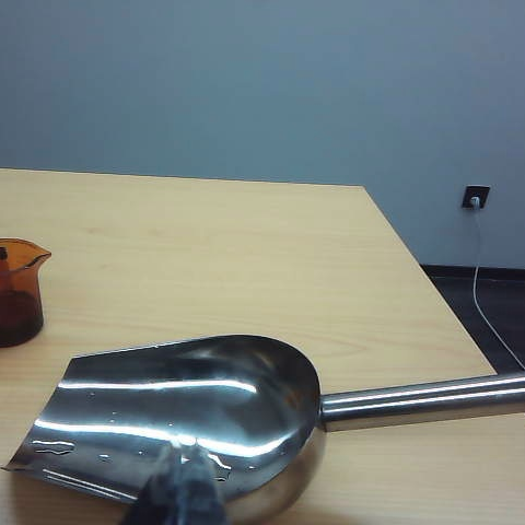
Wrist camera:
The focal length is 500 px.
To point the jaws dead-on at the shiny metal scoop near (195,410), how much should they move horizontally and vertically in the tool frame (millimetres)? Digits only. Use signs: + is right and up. [-16, -148]
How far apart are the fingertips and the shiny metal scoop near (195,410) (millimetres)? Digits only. 205
